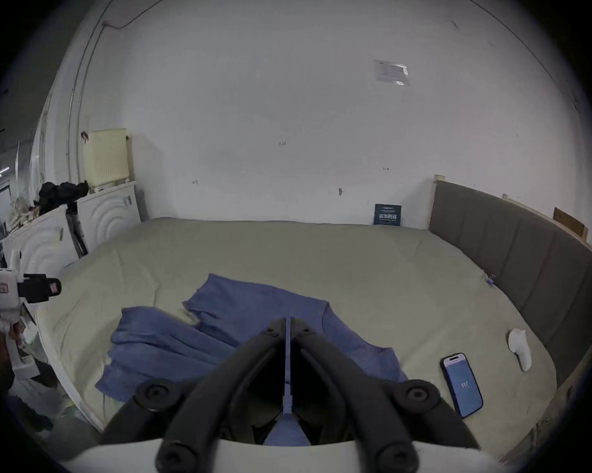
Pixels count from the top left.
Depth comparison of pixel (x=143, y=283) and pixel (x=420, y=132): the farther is pixel (x=420, y=132).
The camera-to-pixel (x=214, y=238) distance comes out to 34 inches.
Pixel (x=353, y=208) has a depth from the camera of 43 inches.
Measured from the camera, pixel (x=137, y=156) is 44 inches away.
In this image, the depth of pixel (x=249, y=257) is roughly 27 inches.
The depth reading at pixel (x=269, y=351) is 3 inches.
